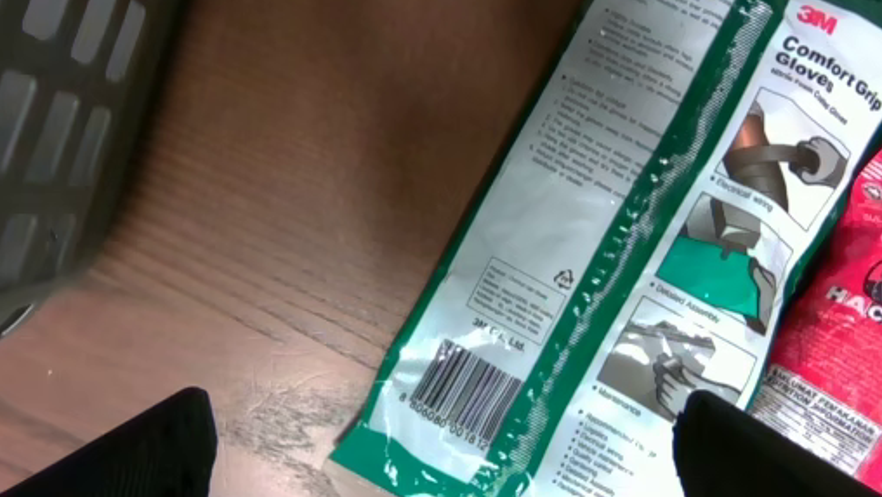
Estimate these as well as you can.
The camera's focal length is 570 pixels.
How far does the arm still need to advance before the fingertips are even with the green glove package at column 759, row 30? Give it in cm. Digits only.
16.4
How far laterally do the gripper fingers have to travel to be aligned with the green glove package at column 759, row 30? Give it in cm. Digits only. Count right as positive.
12.9
As seen by the hand camera, should the hand move up or down to line up on the green glove package at column 759, row 30?
up
